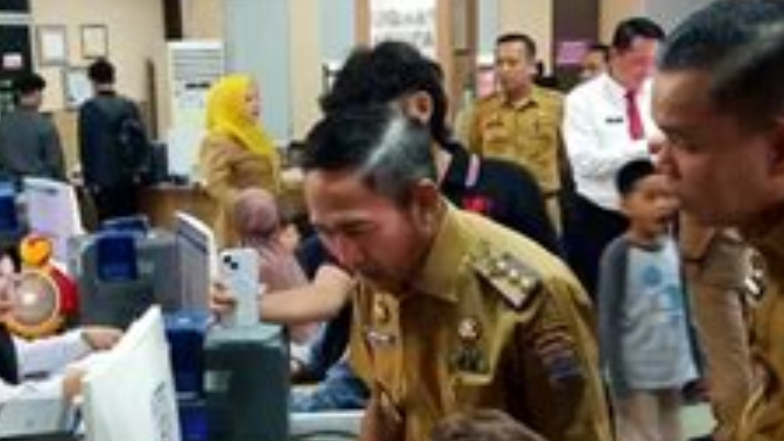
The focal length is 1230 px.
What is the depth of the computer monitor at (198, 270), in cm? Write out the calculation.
Opposite edges: (189, 213), (197, 314)
Physical span ≈ 25.5 cm
Span in pixels = sqrt((197 - 189)^2 + (314 - 213)^2) = 101 px
Distance from the camera = focal length * physical span / span in pixels = 1230 * 25.5 / 101 = 310.5 cm
